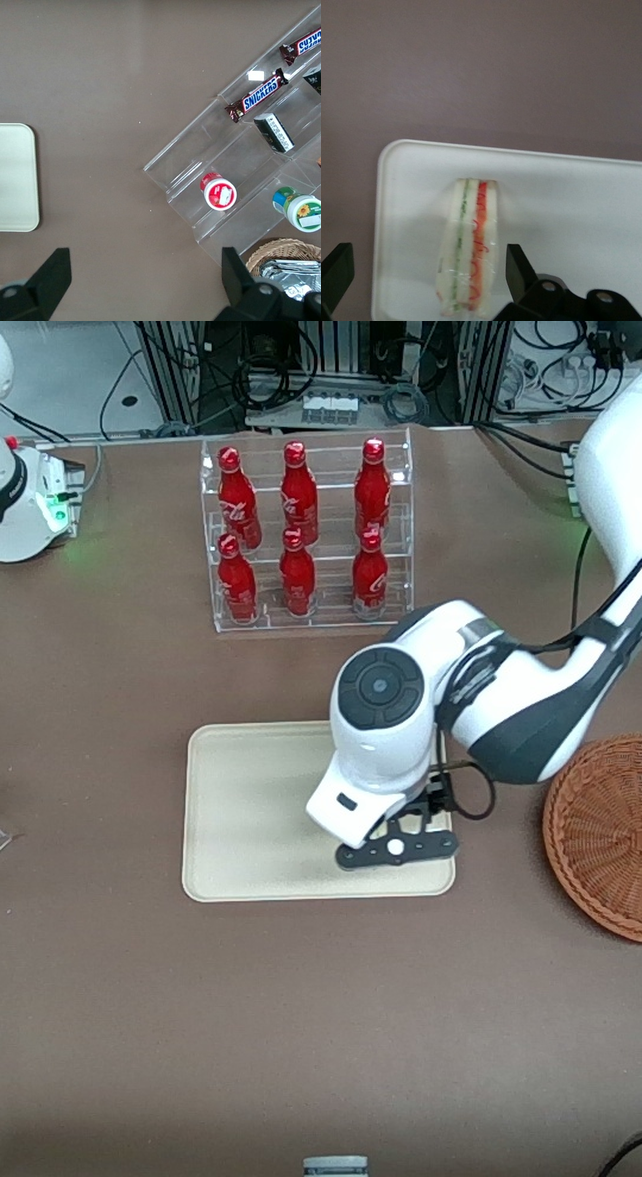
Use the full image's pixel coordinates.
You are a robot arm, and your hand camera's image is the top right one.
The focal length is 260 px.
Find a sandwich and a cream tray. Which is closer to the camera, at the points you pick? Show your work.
Sandwich: at (469, 254), depth ≈ 25.6 cm
Cream tray: at (583, 201), depth ≈ 31.4 cm
Compare the depths: 25.6 < 31.4
Closer: sandwich
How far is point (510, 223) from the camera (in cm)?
32.4
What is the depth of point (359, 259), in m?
0.345
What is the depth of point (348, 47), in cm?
31.1
